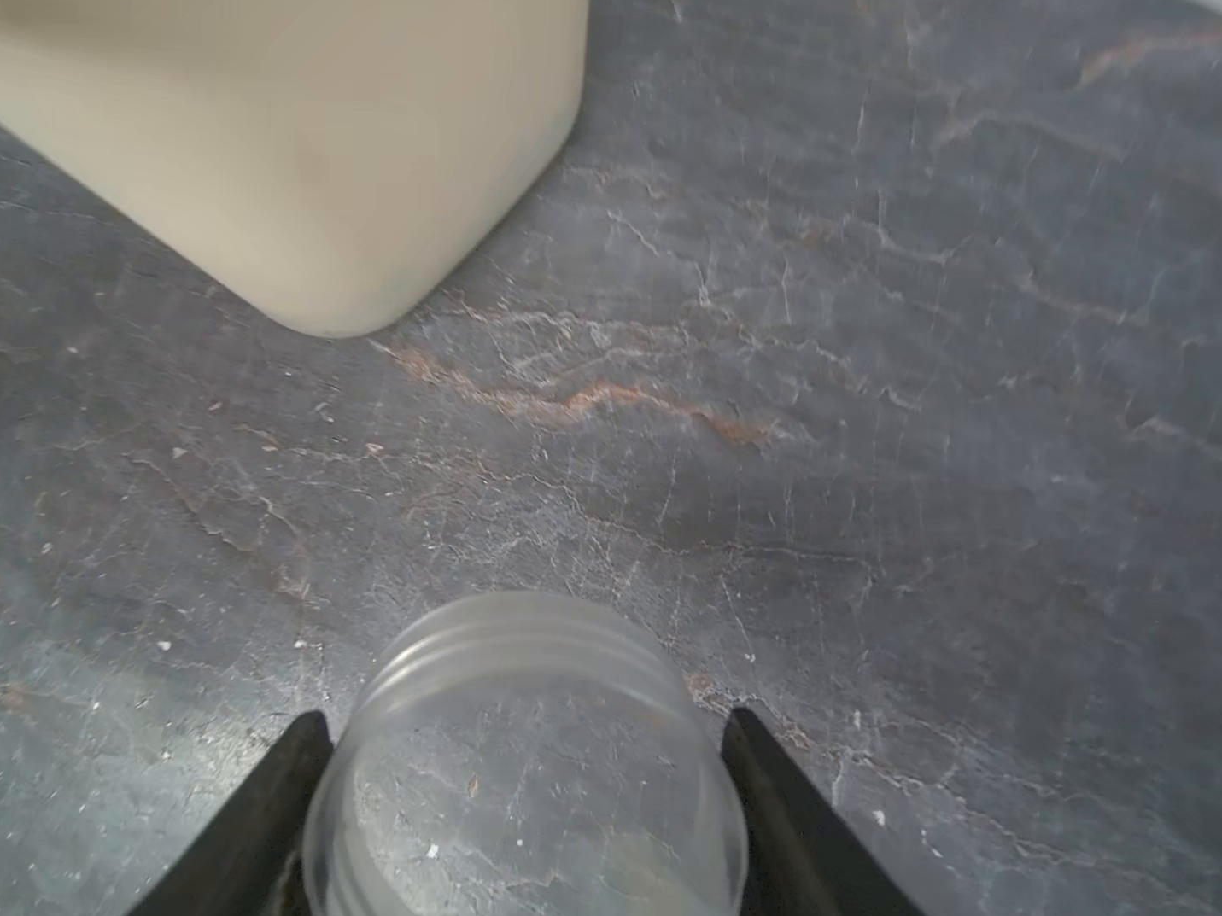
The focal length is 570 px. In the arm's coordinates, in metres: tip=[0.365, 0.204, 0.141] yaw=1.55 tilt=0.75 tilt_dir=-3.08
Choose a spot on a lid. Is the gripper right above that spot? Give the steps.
Lid: pixel (522, 823)
Where the gripper would land: (534, 760)
Gap right in the image ~ -0.001 m
Gap up in the image ~ -0.004 m
Image right, in the arm's axes = (cos(yaw), sin(yaw)) = (cos(1.55), sin(1.55)) = (0.021, 1.000)
Image up, in the arm's axes = (-sin(yaw), cos(yaw)) = (-1.000, 0.021)
Move = gap right * image right + gap up * image up = -0.001 * (0.021, 1.000) + (-0.004) * (-1.000, 0.021) = (0.004, -0.001) m
Target = tip + move = (0.365, 0.204) + (0.004, -0.001) = (0.369, 0.203) m
Distance to move = sqrt(0.004**2 + (-0.001)**2) = 0.004 m
Lined up (within 0.02 m)? 0.004 < 0.02, so yes
